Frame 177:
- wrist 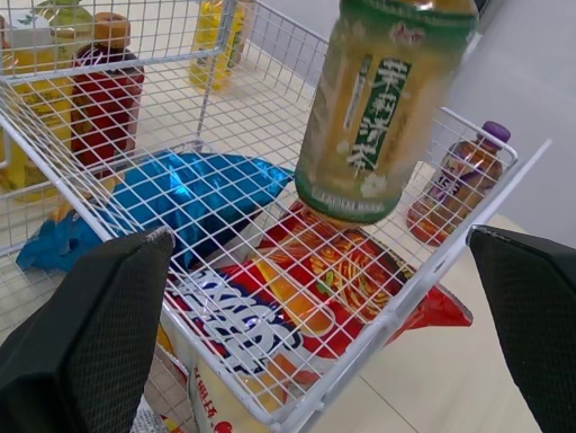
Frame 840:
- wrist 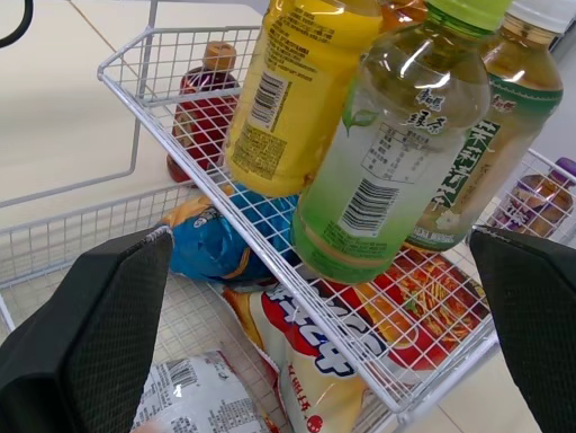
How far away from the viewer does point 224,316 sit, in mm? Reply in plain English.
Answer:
It's 366 millimetres away.
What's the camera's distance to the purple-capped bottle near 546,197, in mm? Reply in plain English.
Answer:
468 millimetres or so.
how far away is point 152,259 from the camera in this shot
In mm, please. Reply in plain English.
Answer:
Around 90 millimetres.
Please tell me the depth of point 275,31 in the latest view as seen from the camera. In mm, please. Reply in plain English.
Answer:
It's roughly 220 millimetres from the lens.
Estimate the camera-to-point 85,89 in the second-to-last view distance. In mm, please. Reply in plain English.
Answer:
It's about 348 millimetres away.
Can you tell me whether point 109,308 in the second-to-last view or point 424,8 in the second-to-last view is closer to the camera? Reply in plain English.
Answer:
That's point 109,308 in the second-to-last view.
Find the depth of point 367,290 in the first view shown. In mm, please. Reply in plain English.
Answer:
Point 367,290 in the first view shown sits about 292 millimetres away.
